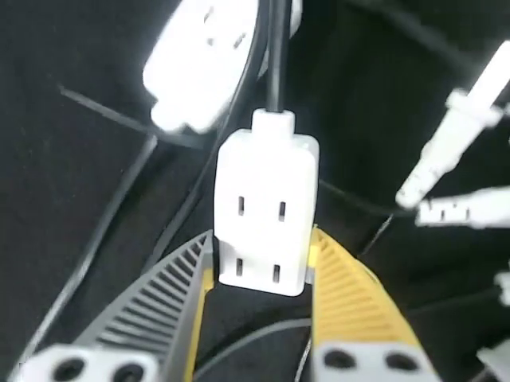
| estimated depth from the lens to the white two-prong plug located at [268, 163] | 10 cm |
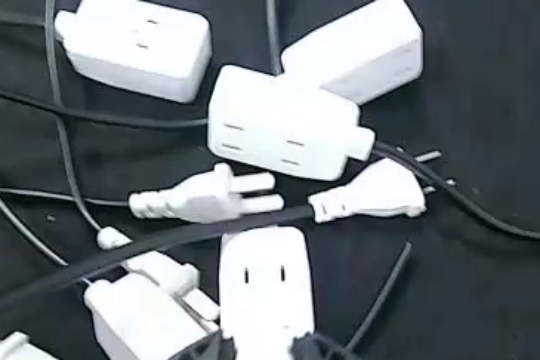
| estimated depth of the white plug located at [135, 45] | 25 cm |
